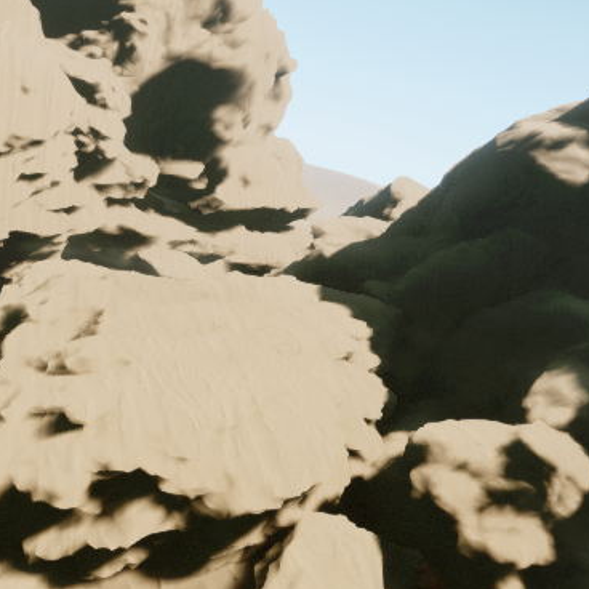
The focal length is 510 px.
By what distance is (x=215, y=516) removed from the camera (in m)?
24.5

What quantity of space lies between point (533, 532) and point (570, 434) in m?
6.58

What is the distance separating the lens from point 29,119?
55634 millimetres

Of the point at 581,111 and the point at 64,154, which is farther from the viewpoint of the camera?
the point at 64,154

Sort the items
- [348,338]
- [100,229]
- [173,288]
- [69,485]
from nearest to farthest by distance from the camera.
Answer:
[69,485] < [348,338] < [173,288] < [100,229]

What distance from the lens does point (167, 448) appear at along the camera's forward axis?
84.1 feet

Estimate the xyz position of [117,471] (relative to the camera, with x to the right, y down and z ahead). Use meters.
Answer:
(-8.45, 8.58, 25.25)

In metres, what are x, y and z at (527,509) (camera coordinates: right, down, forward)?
(11.23, 10.36, 23.71)

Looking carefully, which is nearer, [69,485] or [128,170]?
[69,485]

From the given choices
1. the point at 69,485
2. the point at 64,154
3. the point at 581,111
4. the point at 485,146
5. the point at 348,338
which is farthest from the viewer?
the point at 64,154

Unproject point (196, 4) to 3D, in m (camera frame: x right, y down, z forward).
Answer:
(-13.03, -39.18, 70.98)

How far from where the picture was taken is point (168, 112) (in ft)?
261

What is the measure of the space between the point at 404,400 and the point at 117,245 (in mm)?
56168

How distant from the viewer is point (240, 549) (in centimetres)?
2492

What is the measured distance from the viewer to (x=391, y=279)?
49.3m

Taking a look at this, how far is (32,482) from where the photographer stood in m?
24.6

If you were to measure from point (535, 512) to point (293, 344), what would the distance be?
17.9 metres

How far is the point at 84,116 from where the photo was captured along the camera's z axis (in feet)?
211

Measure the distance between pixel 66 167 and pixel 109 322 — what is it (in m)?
37.9

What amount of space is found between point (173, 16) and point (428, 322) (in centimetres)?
5524

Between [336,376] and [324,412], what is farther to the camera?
[336,376]

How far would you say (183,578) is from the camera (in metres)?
24.2

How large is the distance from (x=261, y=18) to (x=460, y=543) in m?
76.0
